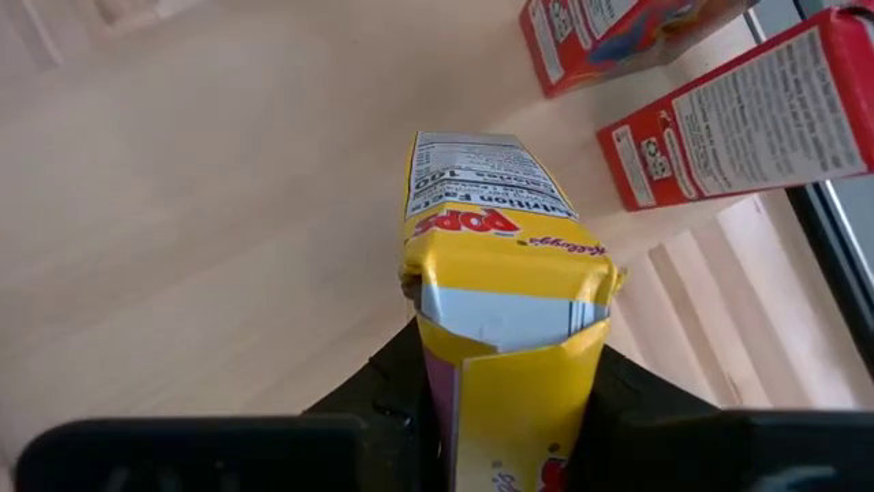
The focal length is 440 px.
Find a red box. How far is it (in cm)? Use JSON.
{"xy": [762, 127], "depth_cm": 12.3}
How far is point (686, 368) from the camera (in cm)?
37.6
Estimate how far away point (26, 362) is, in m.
0.188
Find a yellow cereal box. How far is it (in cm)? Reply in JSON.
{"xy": [511, 275], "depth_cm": 6.4}
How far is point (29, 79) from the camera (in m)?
0.188
